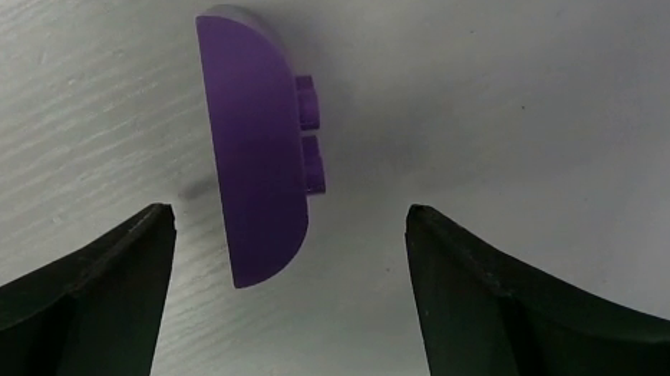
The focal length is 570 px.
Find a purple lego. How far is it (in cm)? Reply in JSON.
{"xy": [258, 155], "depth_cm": 12.4}
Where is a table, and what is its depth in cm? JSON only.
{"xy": [551, 12], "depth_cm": 14.6}
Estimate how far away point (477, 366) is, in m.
0.09
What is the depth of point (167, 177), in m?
0.16
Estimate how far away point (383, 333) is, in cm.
17.3
